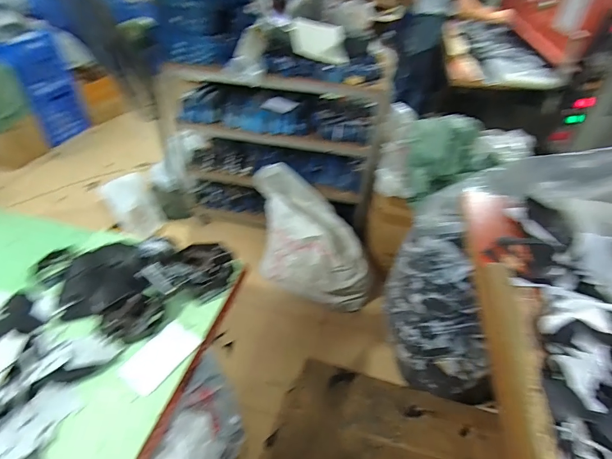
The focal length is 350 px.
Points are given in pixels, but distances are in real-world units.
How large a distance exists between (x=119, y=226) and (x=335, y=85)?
158.4 centimetres

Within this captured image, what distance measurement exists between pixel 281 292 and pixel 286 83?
102.4 cm

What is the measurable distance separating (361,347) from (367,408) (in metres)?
0.439

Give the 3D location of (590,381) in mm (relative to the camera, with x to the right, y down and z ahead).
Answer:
(408, 218, 499)

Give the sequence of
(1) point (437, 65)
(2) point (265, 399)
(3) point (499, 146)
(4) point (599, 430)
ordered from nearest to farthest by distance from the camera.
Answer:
(4) point (599, 430) < (3) point (499, 146) < (2) point (265, 399) < (1) point (437, 65)

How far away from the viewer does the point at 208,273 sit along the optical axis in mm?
921

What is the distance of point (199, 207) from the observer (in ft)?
7.488

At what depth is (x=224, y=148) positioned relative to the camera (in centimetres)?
226.0

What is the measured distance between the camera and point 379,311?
176.1 cm

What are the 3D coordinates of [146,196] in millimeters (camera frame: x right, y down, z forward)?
(-1091, -228, 2377)

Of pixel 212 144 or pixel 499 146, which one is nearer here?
pixel 499 146

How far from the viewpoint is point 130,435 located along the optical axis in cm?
71.3

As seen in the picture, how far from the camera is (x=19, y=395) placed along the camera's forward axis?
2.329ft

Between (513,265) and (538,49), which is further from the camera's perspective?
(538,49)

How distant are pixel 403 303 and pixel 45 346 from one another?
3.661ft

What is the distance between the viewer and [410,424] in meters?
1.330

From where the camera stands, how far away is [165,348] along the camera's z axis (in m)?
0.838

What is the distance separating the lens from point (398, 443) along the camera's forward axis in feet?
4.132

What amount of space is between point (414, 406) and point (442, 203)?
31.92 inches

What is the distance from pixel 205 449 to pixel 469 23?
106.79 inches

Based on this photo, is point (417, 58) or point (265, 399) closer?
point (265, 399)

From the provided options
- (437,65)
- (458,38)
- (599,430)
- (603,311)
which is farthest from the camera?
(437,65)

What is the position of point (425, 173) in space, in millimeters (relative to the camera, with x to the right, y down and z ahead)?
(515, -244, 1502)
